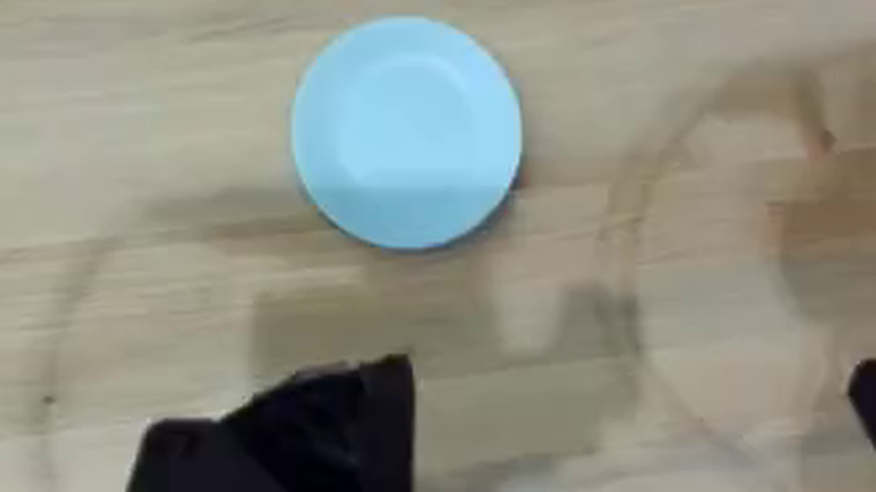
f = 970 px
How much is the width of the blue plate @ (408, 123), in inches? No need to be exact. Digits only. 4
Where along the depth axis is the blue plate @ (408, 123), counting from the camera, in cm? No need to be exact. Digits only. 49
